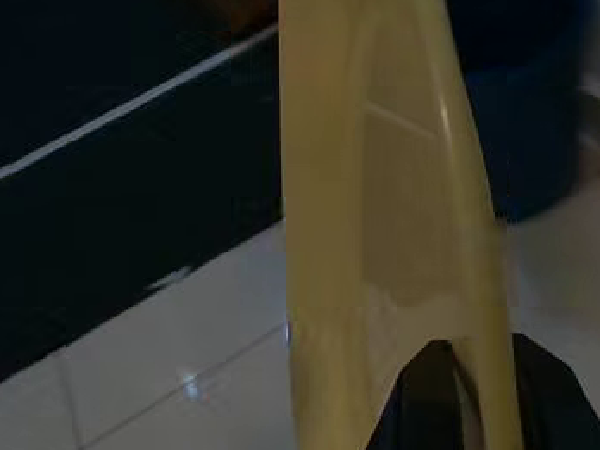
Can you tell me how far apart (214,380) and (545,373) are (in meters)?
0.979

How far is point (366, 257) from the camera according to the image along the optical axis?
0.173m

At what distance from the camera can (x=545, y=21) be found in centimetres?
96.0

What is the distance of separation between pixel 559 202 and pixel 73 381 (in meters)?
0.788

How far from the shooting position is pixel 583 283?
89.1cm

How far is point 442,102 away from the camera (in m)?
0.069

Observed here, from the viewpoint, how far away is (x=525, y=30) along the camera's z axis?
39.46 inches

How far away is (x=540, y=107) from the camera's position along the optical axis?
859 mm

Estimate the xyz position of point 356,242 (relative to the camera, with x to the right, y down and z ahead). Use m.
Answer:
(0.015, 0.005, 0.180)

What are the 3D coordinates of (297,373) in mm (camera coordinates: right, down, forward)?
(0, 45, 211)

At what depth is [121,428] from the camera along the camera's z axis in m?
1.032

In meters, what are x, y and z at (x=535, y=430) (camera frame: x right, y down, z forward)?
(0.025, 0.022, 0.073)

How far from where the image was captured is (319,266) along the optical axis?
0.201 m

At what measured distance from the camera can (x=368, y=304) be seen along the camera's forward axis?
17.6cm
